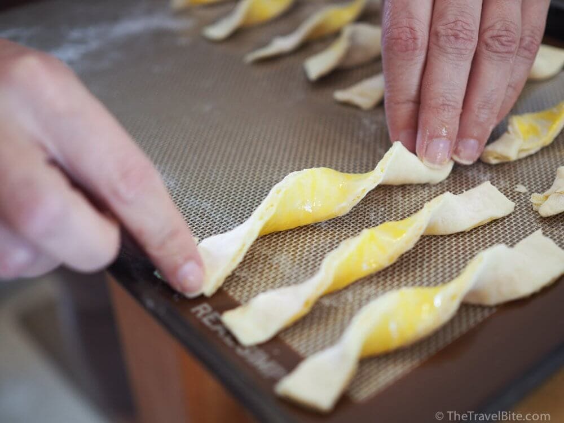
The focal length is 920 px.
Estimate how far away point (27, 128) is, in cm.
29.8
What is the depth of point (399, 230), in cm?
36.2
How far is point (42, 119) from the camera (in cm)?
29.8
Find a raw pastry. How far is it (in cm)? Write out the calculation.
Position in the image: (364, 259)
Opposite edges: (230, 331), (497, 191)
Size in pixels = √((497 − 230)² + (331 − 191)²) = 301 px
Actual size ≈ 11.5 cm
Distance = focal length × actual size ÷ size in pixels = 920 × 11.5 ÷ 301 = 35.1 cm
